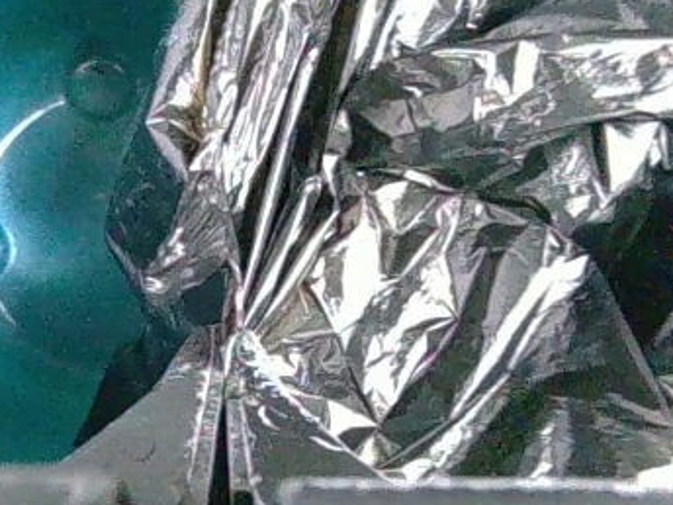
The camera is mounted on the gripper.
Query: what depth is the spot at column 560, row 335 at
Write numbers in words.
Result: one hundred seventy-four millimetres
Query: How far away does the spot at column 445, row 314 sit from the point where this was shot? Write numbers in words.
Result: one hundred seventy-three millimetres
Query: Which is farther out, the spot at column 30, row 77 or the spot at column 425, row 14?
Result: the spot at column 30, row 77
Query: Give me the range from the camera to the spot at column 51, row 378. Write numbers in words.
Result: three hundred seventy-one millimetres
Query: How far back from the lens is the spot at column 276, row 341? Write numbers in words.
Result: one hundred fifty-six millimetres
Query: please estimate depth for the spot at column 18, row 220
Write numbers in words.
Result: three hundred eighty millimetres
